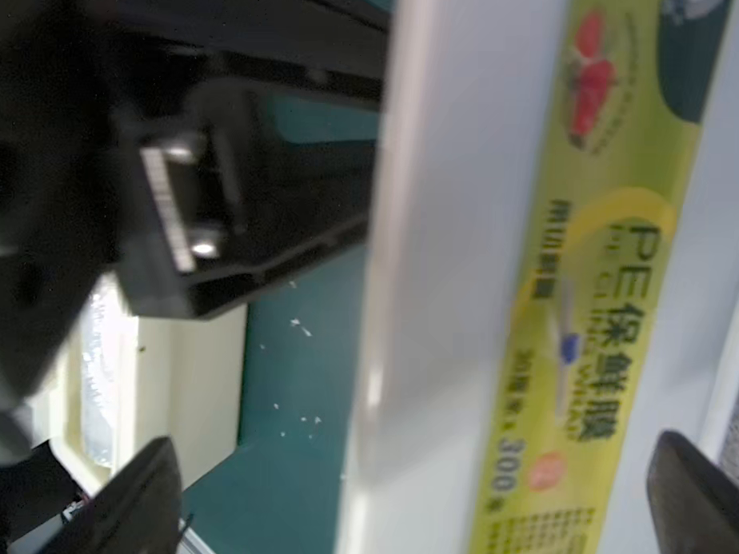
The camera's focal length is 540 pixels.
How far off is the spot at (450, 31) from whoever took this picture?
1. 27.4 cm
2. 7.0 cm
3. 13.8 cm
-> 2.
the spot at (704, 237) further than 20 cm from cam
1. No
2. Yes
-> 1.
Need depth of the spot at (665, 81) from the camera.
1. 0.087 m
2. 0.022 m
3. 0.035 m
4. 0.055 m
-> 1.
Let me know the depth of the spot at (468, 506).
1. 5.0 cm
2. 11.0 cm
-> 2.
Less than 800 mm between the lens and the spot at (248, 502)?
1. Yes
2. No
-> 1.
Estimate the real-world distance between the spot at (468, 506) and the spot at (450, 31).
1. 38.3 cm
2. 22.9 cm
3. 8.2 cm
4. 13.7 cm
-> 3.
